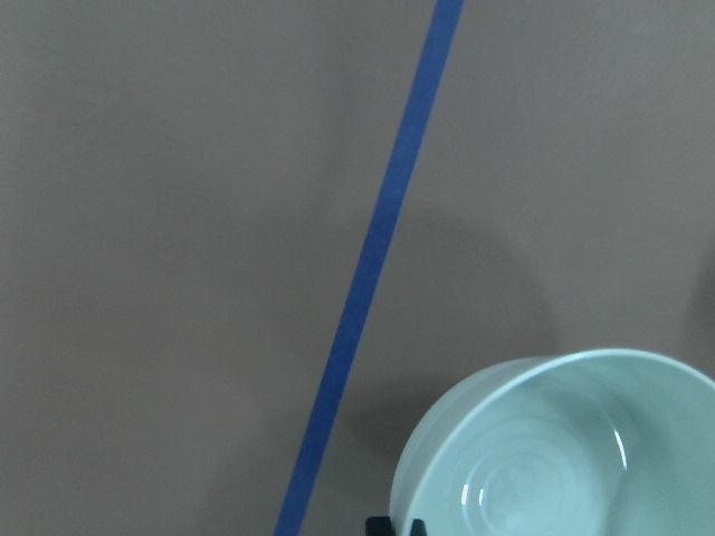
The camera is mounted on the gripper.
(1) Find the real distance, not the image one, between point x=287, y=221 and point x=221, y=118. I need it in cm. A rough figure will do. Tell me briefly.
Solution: 5 centimetres
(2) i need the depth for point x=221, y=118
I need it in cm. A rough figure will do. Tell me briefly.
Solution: 20 centimetres.
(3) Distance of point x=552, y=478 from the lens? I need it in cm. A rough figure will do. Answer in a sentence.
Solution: Its depth is about 21 centimetres.
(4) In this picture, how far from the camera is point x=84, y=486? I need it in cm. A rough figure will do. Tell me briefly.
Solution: 21 centimetres or so.
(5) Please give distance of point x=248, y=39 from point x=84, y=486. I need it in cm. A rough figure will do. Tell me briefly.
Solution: About 19 centimetres, straight-line.
